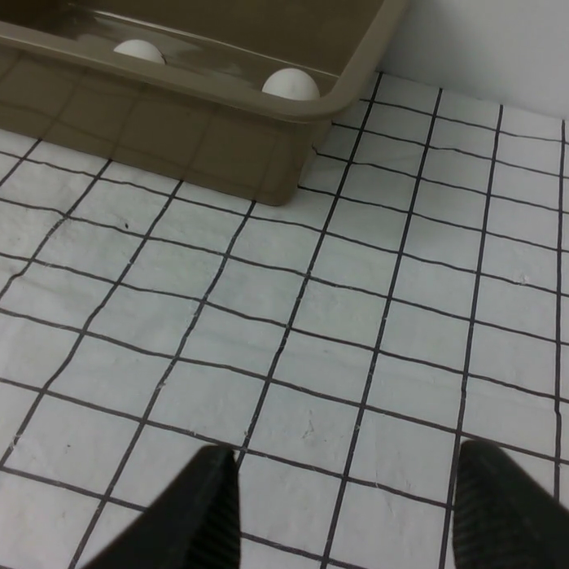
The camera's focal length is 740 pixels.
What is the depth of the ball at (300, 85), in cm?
49.3
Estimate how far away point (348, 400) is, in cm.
35.9
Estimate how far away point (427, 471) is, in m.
0.337
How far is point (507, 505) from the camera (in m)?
0.092
